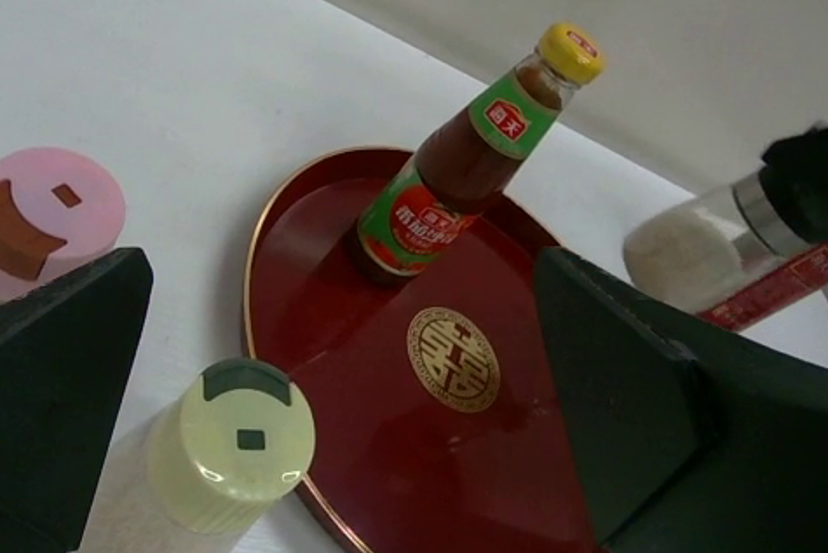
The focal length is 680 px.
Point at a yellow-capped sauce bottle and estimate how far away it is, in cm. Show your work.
Position in the image: (461, 170)
Opposite edges: (362, 269), (592, 38)
Size in the image = sqrt((592 - 362)^2 + (269 - 38)^2) = 326 px
Actual size ≈ 18.8 cm
Depth = focal length * actual size / size in the image = 680 * 18.8 / 326 = 39.2 cm
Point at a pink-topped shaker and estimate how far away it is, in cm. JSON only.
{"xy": [49, 211], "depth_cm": 22.4}
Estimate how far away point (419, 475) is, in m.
0.358
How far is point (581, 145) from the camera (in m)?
0.708
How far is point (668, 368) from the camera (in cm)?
8.4
